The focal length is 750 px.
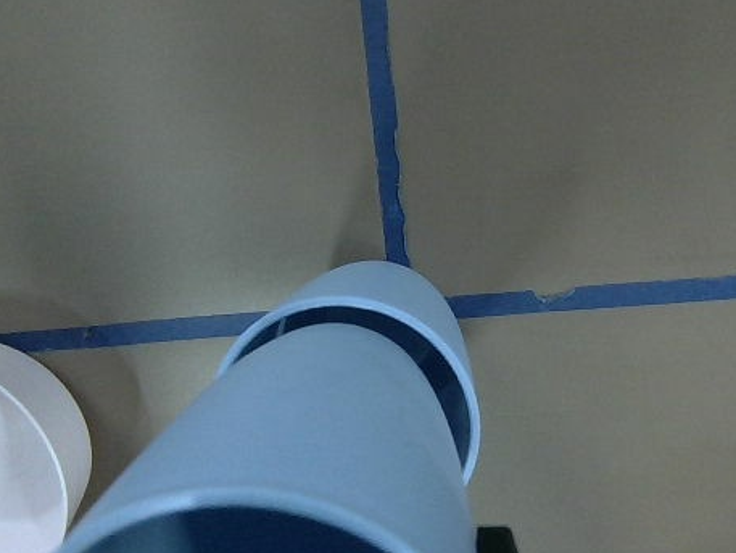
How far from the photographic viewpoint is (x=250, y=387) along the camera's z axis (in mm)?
153

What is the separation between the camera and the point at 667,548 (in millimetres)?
321

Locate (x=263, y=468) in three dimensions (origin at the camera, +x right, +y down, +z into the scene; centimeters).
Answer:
(-1.6, 3.0, 11.8)

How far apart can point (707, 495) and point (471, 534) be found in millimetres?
215

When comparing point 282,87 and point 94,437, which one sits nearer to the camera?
point 282,87

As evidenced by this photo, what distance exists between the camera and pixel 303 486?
115mm

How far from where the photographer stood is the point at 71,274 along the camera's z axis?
328 millimetres

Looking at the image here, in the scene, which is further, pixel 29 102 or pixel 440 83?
pixel 29 102

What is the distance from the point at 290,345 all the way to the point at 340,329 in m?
0.017

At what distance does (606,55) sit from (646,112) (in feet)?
0.086

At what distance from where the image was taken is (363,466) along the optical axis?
0.127 meters

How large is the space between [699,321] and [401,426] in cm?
19.3

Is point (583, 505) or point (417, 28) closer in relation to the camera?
point (417, 28)

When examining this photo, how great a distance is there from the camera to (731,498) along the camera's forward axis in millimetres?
312

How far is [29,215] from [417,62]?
17.4cm

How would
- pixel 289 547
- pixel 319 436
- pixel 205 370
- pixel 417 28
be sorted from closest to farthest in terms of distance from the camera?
pixel 319 436
pixel 289 547
pixel 417 28
pixel 205 370

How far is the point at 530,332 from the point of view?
30.7 cm

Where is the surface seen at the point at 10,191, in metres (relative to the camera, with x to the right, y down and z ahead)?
(-0.149, -0.035, 0.323)

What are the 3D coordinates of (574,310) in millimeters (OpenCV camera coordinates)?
(84, 14, 302)

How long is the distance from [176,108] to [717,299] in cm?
22.9

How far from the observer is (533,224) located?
296mm

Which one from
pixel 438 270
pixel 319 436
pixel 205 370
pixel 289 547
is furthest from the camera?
pixel 205 370

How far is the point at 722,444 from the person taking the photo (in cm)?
30.7
